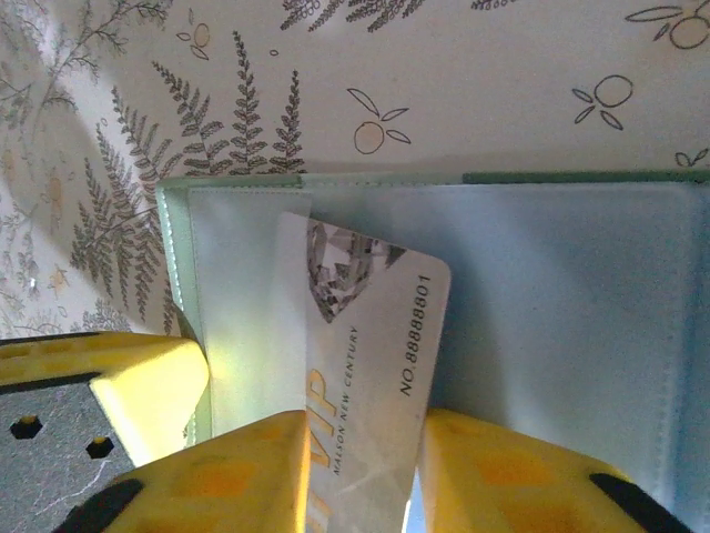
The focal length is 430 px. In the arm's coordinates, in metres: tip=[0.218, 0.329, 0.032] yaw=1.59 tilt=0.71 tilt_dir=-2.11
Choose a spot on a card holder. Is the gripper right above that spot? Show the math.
Card holder: at (555, 289)
Going straight down, the gripper lands at: (372, 425)
Error right in the picture ≈ 0.034 m
Error up in the picture ≈ 0.030 m
Picture right, in the arm's axes = (cos(yaw), sin(yaw)) = (cos(1.59), sin(1.59)) = (-0.019, 1.000)
Picture up, in the arm's axes = (-sin(yaw), cos(yaw)) = (-1.000, -0.019)
Move = error right * picture right + error up * picture up = 0.034 * (-0.019, 1.000) + 0.030 * (-1.000, -0.019) = (-0.031, 0.033) m
Target = tip + move = (0.218, 0.329) + (-0.031, 0.033) = (0.187, 0.362) m
Length of the move = sqrt((-0.031)^2 + 0.033^2) = 0.045 m
Lined up (within 0.02 m)? 0.045 >= 0.02, so no
